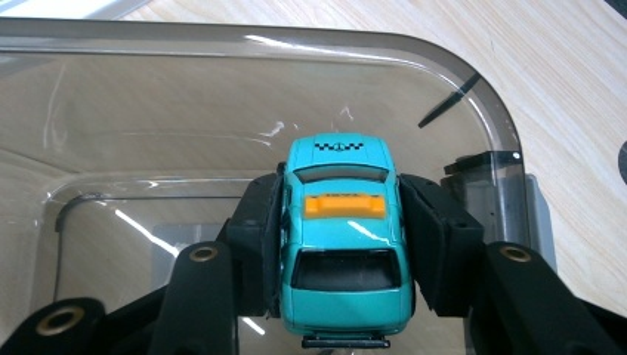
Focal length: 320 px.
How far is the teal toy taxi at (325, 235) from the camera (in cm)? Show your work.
Real span ≈ 3.2 cm
Edge pixels: (281, 235), (405, 235)
Span in pixels = 405 − 281 = 124 px
Distance from the camera = focal length × real span ÷ span in pixels = 320 × 3.2 ÷ 124 = 8.3 cm
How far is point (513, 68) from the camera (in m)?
0.238
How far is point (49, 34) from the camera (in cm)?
8.5
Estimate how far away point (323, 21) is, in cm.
23.1
